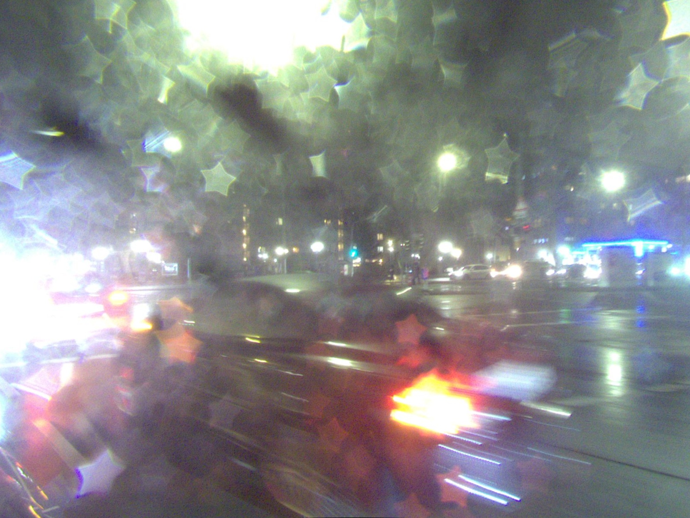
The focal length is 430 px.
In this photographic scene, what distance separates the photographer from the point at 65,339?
7427 mm

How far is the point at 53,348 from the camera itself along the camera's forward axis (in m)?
7.51

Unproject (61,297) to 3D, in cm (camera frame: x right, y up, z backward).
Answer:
(-485, -63, -750)

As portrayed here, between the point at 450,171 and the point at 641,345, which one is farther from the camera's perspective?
the point at 450,171

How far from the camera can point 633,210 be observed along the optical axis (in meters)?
77.6

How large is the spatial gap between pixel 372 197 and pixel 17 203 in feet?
168

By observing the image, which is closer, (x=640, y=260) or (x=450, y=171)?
(x=640, y=260)

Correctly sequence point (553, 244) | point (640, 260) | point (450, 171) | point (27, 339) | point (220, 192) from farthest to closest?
point (553, 244) → point (450, 171) → point (220, 192) → point (640, 260) → point (27, 339)

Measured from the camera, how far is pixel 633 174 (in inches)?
3056

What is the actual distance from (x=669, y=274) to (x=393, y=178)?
55199 millimetres

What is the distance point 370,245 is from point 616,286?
119 feet

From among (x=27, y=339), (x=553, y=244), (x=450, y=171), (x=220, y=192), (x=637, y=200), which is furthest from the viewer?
(x=637, y=200)

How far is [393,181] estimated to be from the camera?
246 ft

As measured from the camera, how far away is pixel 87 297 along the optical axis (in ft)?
25.4

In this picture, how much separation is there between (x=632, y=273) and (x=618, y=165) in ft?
219

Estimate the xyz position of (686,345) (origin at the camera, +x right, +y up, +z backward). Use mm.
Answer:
(6095, -1489, -7507)

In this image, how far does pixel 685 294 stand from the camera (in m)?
18.3

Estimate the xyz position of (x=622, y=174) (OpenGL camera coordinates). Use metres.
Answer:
(50.18, 14.86, -76.23)

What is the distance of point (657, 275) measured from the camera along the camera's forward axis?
2164 centimetres

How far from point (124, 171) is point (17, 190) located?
361 inches

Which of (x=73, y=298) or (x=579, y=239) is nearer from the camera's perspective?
(x=73, y=298)

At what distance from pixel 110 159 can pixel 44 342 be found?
44219 millimetres

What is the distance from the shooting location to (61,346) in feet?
24.9
